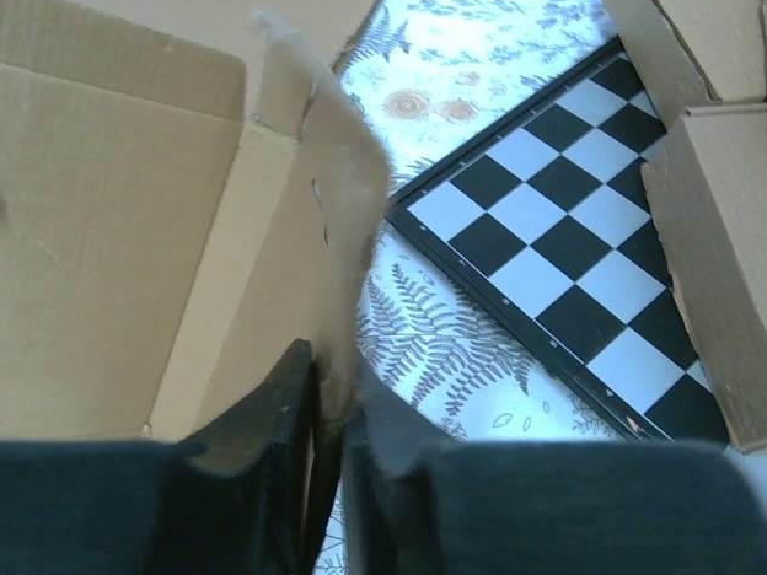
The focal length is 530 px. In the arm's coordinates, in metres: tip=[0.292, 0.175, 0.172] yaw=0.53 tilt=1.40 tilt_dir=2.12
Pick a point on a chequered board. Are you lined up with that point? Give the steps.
Chequered board: at (525, 213)
Spot straight below the gripper: (360, 463)
Error right in the image ≈ 0.110 m
Error up in the image ≈ 0.151 m
Image right, in the arm's axes = (cos(yaw), sin(yaw)) = (cos(0.53), sin(0.53)) = (0.863, 0.506)
Image up, in the arm's axes = (-sin(yaw), cos(yaw)) = (-0.506, 0.863)
Move = error right × image right + error up × image up = 0.110 × (0.863, 0.506) + 0.151 × (-0.506, 0.863) = (0.019, 0.186) m
Target = tip + move = (0.292, 0.175) + (0.019, 0.186) = (0.311, 0.361) m
Distance to move = √(0.019² + 0.186²) = 0.187 m
Lined up (within 0.02 m)? 0.187 ≥ 0.02, so no
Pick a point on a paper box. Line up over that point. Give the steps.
Paper box: at (687, 27)
Spot straight below the gripper: (360, 463)
Error right in the image ≈ 0.219 m
Error up in the image ≈ 0.249 m
Image right, in the arm's axes = (cos(yaw), sin(yaw)) = (cos(0.53), sin(0.53)) = (0.863, 0.506)
Image up, in the arm's axes = (-sin(yaw), cos(yaw)) = (-0.506, 0.863)
Move = error right × image right + error up × image up = 0.219 × (0.863, 0.506) + 0.249 × (-0.506, 0.863) = (0.063, 0.326) m
Target = tip + move = (0.292, 0.175) + (0.063, 0.326) = (0.355, 0.501) m
Distance to move = √(0.063² + 0.326²) = 0.332 m
Lined up before moving (within 0.02 m)? 0.332 ≥ 0.02, so no
